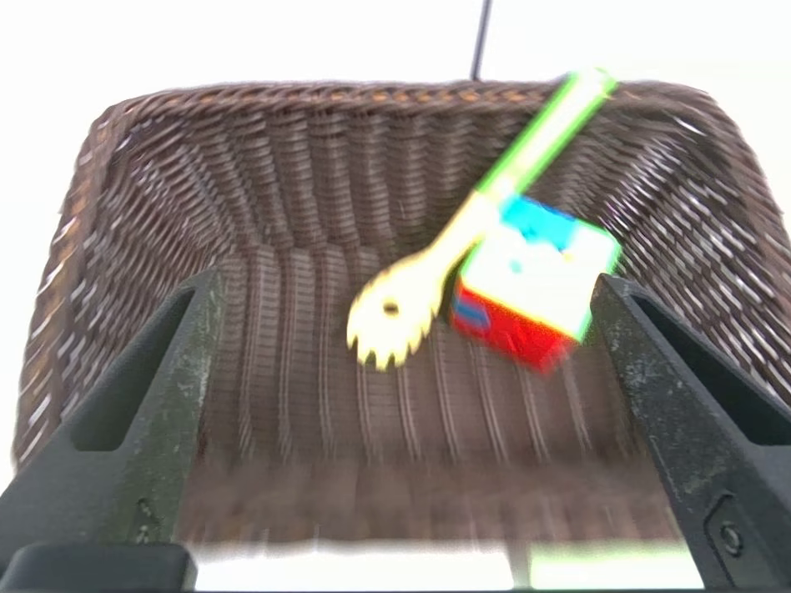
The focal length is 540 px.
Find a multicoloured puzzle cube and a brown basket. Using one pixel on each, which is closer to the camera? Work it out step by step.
Multicoloured puzzle cube: at (534, 265), depth ≈ 25.0 cm
Brown basket: at (282, 184), depth ≈ 29.1 cm
Comparison: 25.0 < 29.1
Closer to the camera: multicoloured puzzle cube
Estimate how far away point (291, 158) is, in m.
0.277
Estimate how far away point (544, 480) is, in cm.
24.9
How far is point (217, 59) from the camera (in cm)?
25.0
